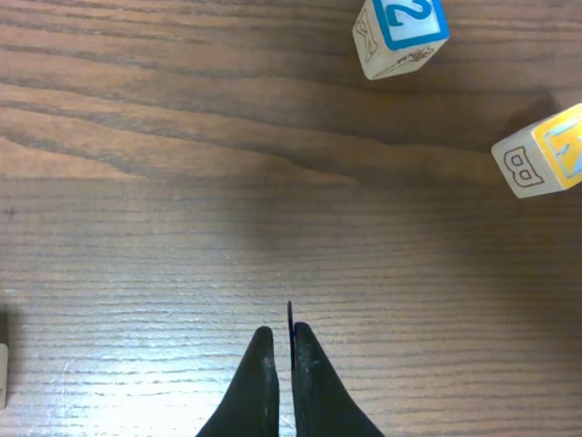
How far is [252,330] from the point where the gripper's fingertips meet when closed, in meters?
0.091

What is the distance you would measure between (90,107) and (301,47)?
0.107 metres

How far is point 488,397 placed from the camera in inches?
7.60

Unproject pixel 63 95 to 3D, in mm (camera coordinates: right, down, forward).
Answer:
(-108, -59, 181)

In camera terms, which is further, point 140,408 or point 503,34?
point 503,34

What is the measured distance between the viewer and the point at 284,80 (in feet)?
0.638

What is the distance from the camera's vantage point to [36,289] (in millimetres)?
173

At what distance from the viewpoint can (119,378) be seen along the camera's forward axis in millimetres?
174

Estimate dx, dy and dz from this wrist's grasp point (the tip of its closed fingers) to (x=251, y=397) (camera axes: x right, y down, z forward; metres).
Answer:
(-0.002, -0.006, -0.032)

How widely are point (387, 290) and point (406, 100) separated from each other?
9.6 centimetres

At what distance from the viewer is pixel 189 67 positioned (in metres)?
0.190

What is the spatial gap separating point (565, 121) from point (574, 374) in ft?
0.403

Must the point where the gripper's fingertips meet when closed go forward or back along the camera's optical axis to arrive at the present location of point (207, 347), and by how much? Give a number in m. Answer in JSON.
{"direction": "forward", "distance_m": 0.085}

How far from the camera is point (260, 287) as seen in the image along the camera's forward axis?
185 millimetres

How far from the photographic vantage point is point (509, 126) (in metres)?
0.206

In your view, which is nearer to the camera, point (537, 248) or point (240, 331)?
point (240, 331)

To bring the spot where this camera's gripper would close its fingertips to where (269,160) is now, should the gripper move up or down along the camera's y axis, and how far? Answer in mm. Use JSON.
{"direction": "up", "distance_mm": 62}

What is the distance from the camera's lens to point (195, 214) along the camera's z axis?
0.184 m

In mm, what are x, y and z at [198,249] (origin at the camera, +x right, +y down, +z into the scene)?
(-44, 14, 183)

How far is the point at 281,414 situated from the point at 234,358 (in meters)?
0.034

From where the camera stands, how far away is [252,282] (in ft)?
0.605

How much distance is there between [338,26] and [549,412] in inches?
8.56

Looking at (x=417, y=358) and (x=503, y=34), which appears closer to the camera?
(x=417, y=358)

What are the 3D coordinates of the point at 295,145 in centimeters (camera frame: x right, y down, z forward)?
(0.2, -3.6, 19.2)

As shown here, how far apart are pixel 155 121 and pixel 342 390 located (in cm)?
15.9
